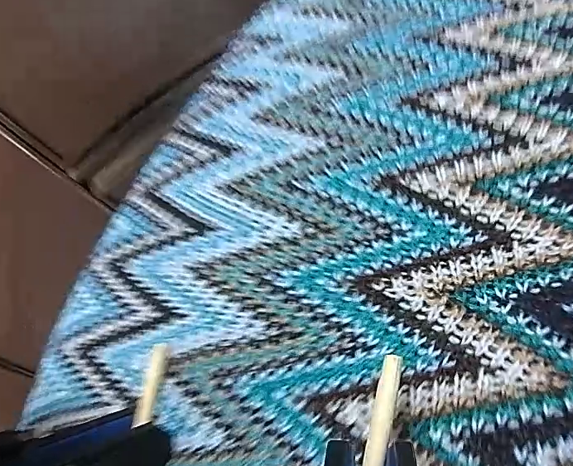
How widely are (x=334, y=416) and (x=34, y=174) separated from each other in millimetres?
332

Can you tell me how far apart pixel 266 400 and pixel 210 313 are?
0.042m

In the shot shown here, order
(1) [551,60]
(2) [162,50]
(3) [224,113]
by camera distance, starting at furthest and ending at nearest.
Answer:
(2) [162,50] > (3) [224,113] > (1) [551,60]

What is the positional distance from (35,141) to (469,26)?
1.013 feet

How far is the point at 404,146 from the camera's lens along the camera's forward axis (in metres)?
0.177

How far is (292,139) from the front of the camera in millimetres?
206

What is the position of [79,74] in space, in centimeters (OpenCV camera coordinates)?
(-14.7, -11.5, 32.9)

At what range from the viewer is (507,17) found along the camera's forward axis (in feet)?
0.607

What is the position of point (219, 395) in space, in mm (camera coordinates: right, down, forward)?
(-23, 53, 164)

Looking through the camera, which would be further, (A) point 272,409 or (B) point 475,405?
(A) point 272,409

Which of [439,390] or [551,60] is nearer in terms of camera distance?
[439,390]

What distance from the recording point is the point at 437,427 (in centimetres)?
12.5

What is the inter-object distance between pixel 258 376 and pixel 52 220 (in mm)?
322

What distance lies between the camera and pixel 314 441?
0.460 feet

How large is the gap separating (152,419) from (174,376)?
0.018 m

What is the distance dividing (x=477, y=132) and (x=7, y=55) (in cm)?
30.1

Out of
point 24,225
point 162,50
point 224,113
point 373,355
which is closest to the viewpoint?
point 373,355

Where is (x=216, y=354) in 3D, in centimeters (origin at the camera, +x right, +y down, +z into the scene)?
(-2.5, 4.1, 17.3)

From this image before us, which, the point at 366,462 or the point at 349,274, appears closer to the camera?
the point at 366,462

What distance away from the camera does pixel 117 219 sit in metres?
0.241

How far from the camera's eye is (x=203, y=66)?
1.177 feet

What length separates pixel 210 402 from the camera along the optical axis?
0.164 metres

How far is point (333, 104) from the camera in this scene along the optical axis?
0.673 ft
